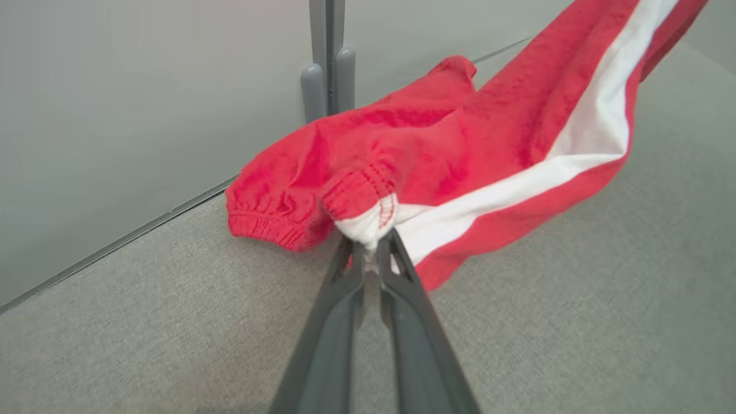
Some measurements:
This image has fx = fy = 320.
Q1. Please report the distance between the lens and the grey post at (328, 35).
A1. 18.3 inches.

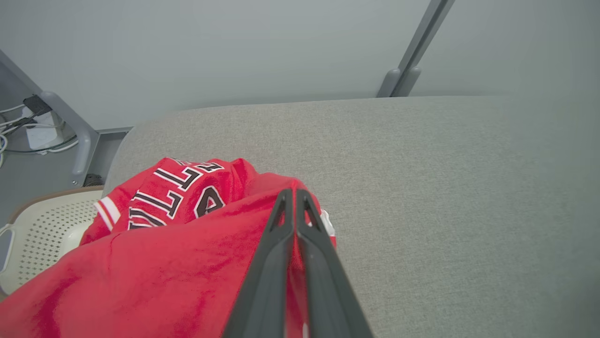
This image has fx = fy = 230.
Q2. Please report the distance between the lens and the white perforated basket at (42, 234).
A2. 20.6 inches.

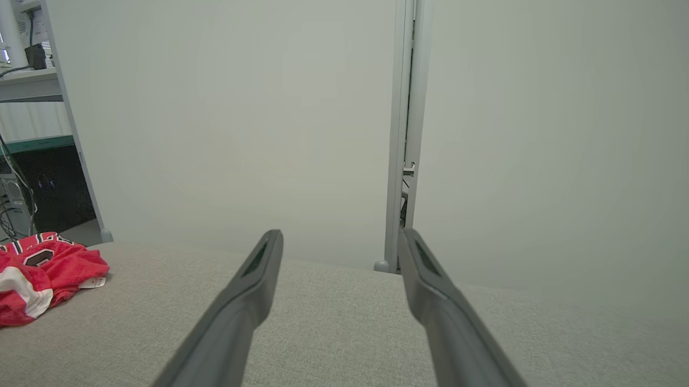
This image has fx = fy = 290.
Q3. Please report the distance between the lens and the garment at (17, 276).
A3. 12.6 inches.

